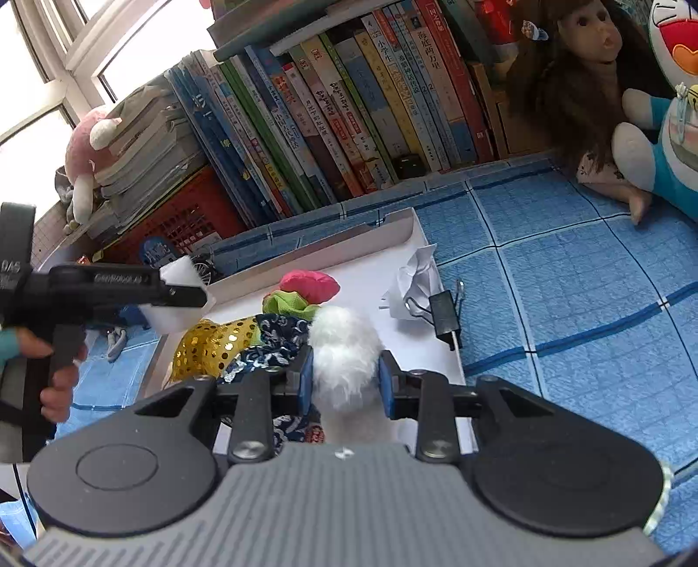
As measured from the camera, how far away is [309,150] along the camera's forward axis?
0.410 metres

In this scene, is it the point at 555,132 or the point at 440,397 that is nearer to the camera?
the point at 440,397

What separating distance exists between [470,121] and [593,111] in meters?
0.169

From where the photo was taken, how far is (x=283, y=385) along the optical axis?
0.323 feet

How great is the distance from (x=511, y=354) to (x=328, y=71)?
36.3cm

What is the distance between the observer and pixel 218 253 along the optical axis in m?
0.460

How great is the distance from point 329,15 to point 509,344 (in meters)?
0.385

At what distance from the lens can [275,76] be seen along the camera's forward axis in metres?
0.343

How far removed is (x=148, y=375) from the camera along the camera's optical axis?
0.288 metres

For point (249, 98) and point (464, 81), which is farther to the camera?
point (249, 98)

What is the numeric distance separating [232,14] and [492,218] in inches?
15.92

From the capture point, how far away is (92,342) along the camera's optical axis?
1.649ft

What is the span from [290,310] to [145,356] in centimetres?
28.4

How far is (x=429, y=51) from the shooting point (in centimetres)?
30.6

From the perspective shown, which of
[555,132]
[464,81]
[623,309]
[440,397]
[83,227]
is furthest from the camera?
[83,227]

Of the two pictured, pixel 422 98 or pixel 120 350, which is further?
pixel 120 350

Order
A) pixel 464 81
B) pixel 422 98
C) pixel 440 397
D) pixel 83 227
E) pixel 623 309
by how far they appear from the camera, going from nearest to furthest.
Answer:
pixel 440 397, pixel 623 309, pixel 464 81, pixel 422 98, pixel 83 227

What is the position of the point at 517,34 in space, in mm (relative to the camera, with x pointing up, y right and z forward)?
(258, 180, 234)

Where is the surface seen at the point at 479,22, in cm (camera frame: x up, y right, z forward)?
(29.7, 15.4, 26.6)

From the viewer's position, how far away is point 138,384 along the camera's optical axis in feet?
1.092

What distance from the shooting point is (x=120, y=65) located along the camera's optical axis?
0.493 meters

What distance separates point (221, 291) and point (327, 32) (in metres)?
0.339

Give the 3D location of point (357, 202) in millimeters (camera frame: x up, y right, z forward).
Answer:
(98, 15, 407)
